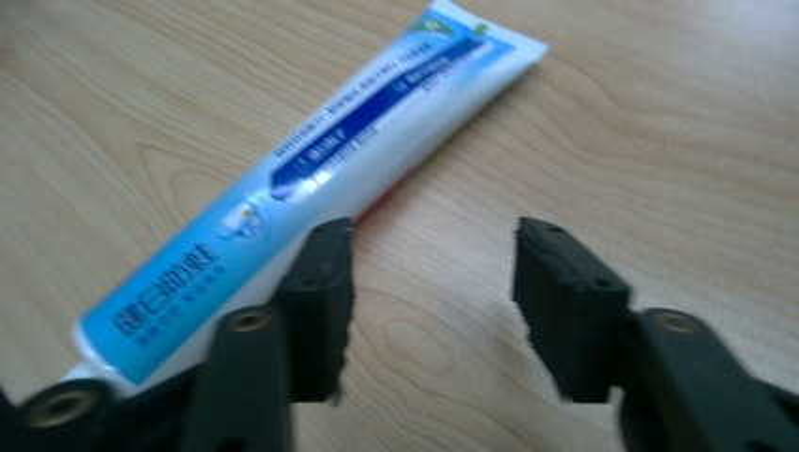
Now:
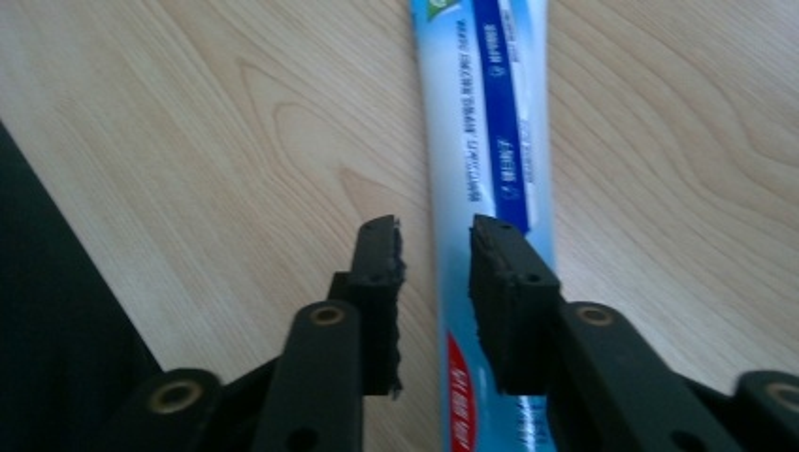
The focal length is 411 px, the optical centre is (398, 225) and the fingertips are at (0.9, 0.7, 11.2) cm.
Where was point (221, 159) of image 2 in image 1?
[121, 235]
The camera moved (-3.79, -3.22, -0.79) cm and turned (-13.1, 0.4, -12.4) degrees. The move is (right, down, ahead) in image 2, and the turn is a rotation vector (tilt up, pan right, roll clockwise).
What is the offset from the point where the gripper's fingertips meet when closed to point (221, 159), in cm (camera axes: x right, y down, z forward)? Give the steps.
Same point in image 1: (121, 235)
Lens distortion: small
Without the rotation = (121, 235) rotated by (13.1, -0.4, 12.4) degrees = (121, 77)
Parallax in x = 121 − 221 = -100 px
Pixels from centre = 121 − 398 = -277 px
Depth = (focal length × move right − pixels from centre × move ahead) ÷ parallax = (411 × (-3.79) − (-277) × (-0.79)) ÷ (-100) = (-1557.69 − 218.83) ÷ (-100) = -1776.52 ÷ (-100) = 17.8 cm
Right of the camera = (x − centre x) × depth ÷ focal length = (221 − 398) × 17.8 ÷ 411 = -7.7 cm
Down from the camera = (y − centre y) × depth ÷ focal length = (159 − 225) × 17.8 ÷ 411 = -2.9 cm
Offset = (right, down, depth) − fingertips = (-7.7, -2.9, 17.8) − (0.9, 0.7, 11.2) = (-8.6, -3.6, 6.6) cm
Between the fingers? no
